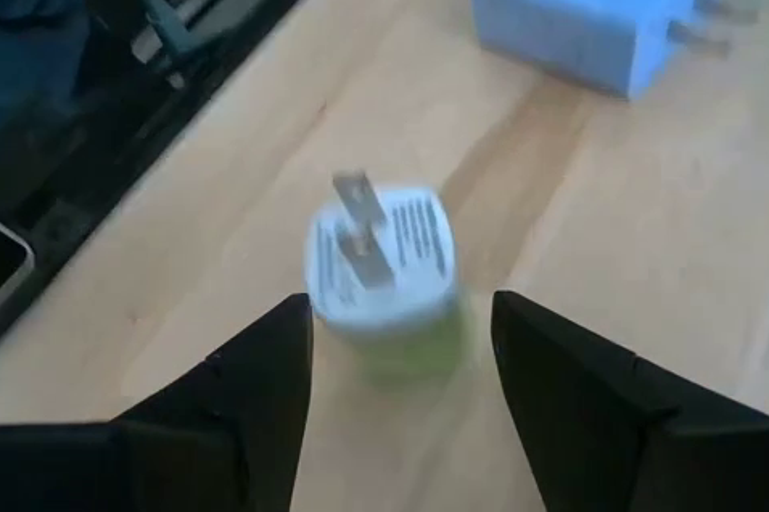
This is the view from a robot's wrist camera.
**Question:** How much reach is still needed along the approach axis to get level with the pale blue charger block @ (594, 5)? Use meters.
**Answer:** 0.056 m

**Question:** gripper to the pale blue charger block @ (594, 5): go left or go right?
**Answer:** right

